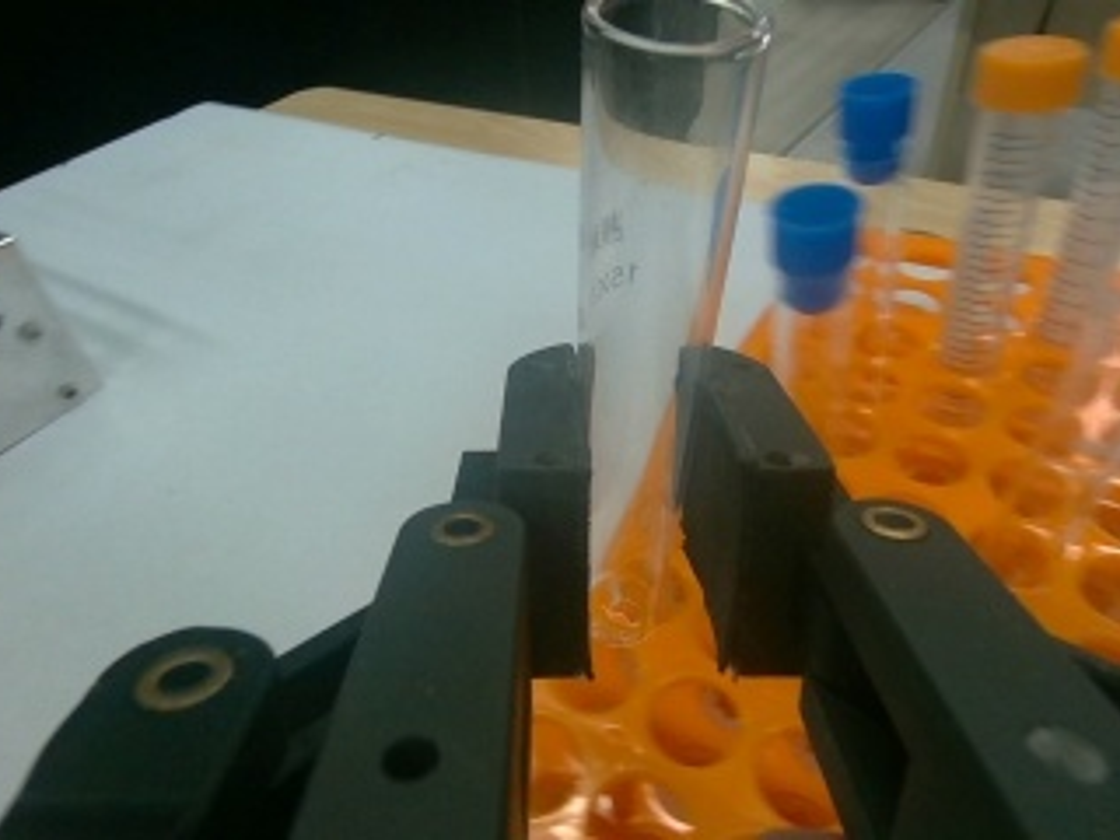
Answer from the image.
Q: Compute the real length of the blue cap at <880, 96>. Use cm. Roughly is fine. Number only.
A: 2
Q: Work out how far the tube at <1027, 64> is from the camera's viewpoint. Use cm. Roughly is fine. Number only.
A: 16
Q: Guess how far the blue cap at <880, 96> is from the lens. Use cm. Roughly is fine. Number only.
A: 16
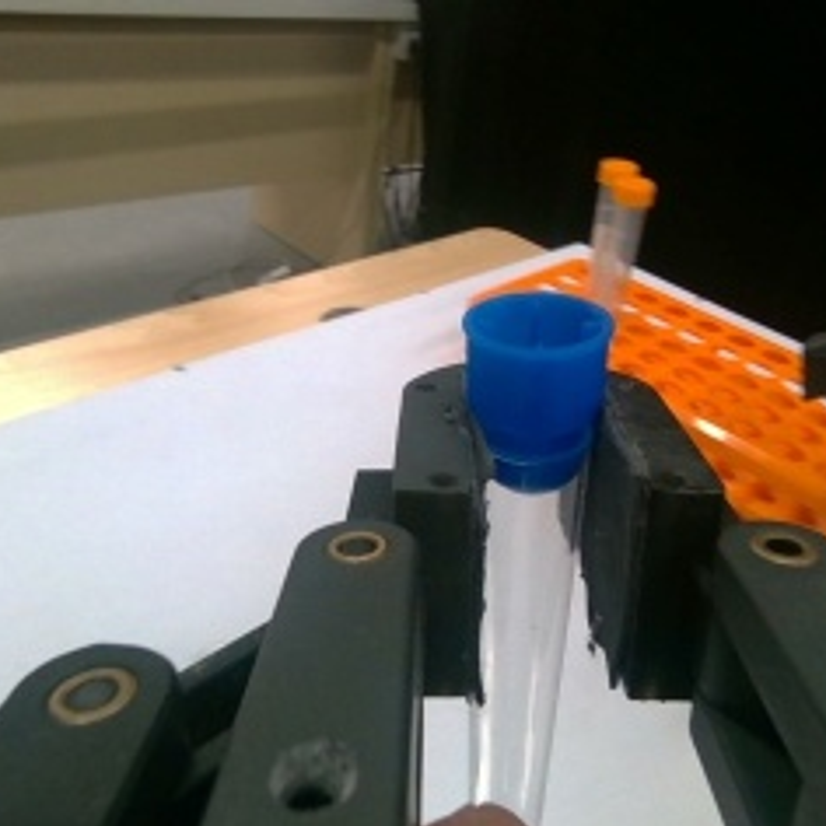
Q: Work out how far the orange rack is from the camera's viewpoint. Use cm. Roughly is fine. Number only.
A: 36
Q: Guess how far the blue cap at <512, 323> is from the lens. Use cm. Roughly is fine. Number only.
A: 10
